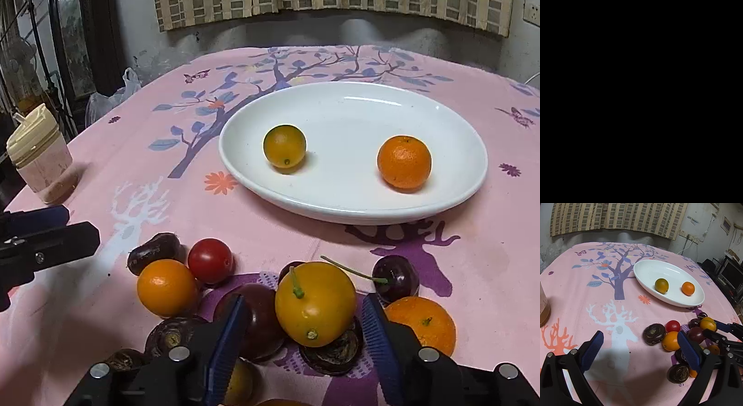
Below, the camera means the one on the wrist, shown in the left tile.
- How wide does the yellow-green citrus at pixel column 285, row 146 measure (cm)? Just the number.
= 3.7
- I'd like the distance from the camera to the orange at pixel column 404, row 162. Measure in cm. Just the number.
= 20.1
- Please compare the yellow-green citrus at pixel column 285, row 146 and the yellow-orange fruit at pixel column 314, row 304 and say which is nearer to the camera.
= yellow-orange fruit
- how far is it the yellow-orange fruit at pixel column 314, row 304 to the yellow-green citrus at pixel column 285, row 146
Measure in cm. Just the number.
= 15.6
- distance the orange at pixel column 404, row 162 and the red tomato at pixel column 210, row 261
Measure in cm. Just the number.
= 15.5
